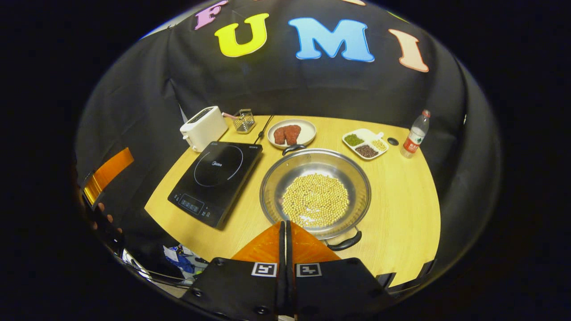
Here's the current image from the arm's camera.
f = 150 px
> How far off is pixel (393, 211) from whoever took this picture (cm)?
29.4 centimetres.
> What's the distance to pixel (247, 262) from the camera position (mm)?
64 millimetres.
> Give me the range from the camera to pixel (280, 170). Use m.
0.387 metres.
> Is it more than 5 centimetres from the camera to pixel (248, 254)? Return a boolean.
True
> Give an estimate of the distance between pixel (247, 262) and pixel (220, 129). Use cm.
70.5 centimetres.
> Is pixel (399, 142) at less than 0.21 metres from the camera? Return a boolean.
False
